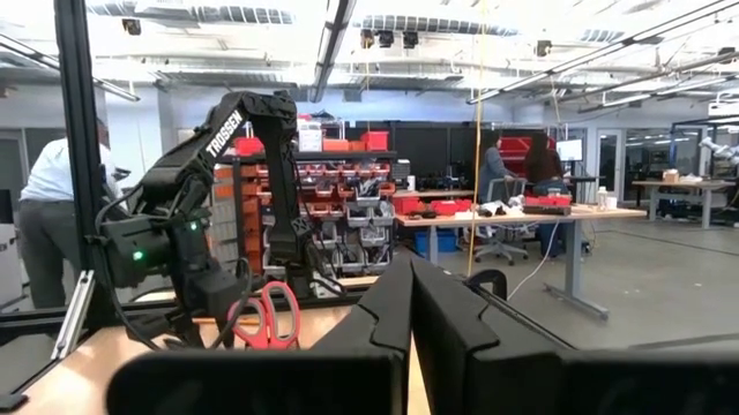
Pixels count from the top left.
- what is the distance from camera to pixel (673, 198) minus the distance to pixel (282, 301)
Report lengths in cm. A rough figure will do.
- 431 centimeters
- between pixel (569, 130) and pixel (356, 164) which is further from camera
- Pixel (569, 130)
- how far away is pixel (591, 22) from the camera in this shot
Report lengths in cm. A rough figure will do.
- 399 centimeters
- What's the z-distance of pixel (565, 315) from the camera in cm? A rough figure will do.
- 266 centimeters
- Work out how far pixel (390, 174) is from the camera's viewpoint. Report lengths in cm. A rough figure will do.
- 233 centimeters
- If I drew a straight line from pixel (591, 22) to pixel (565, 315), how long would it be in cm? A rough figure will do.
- 323 centimeters
